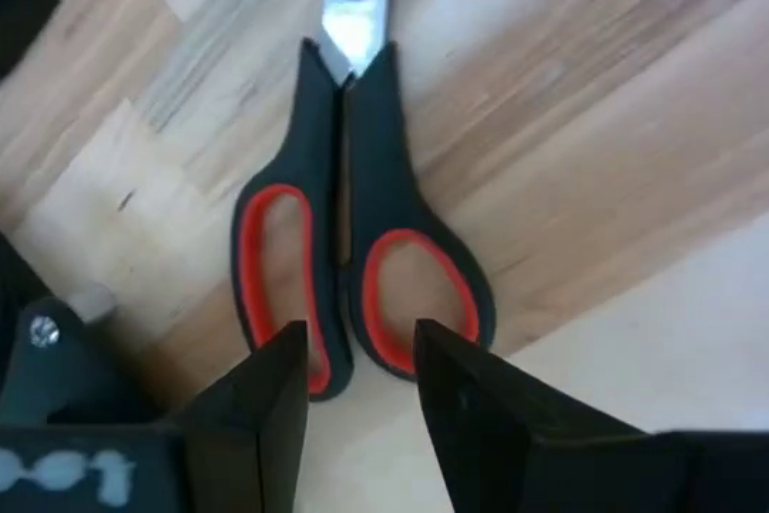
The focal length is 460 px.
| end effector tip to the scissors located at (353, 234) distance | 3 cm. |
